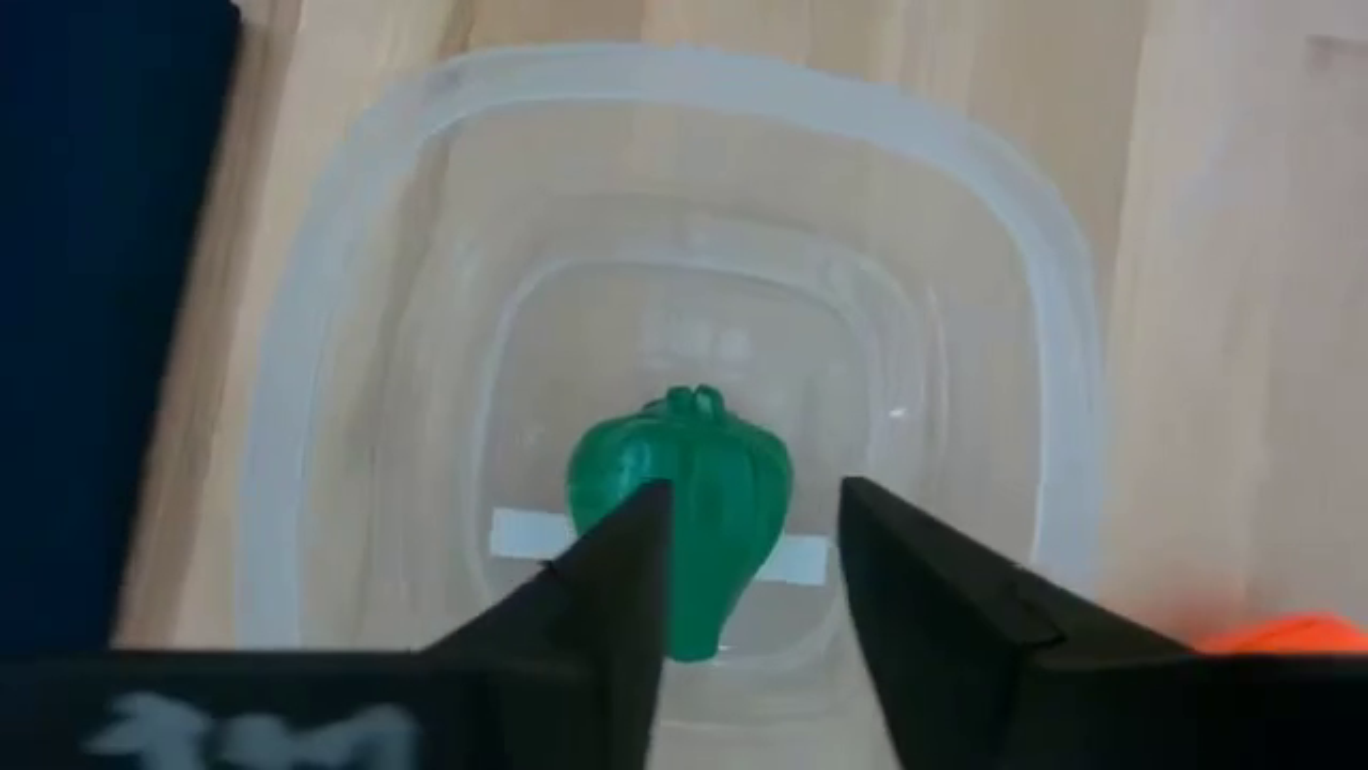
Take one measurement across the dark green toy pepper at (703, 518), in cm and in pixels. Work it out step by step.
Physical size ~ 4.4 cm
Edges: (627, 415), (749, 580)
Size in pixels = sqrt((749 - 627)**2 + (580 - 415)**2) = 205 px
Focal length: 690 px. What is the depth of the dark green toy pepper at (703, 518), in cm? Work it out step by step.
Distance from the camera = focal length * physical size / size in pixels = 690 * 4.4 / 205 = 14.8 cm
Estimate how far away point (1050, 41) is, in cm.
19.3
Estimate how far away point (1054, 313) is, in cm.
18.8
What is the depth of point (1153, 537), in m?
0.186
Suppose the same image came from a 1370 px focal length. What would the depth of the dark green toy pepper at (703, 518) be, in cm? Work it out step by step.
Distance from the camera = focal length * physical size / size in pixels = 1370 * 4.4 / 205 = 29.4 cm
